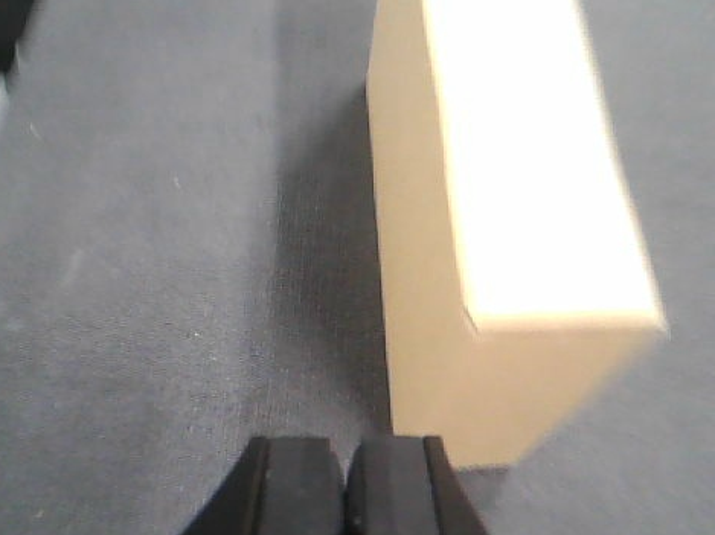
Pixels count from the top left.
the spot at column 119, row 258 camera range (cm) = 36.7
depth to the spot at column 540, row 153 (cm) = 23.4
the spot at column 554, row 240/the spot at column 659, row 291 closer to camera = spot at column 554, row 240
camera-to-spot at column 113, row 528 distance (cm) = 30.7
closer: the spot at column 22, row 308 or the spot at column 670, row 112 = spot at column 22, row 308
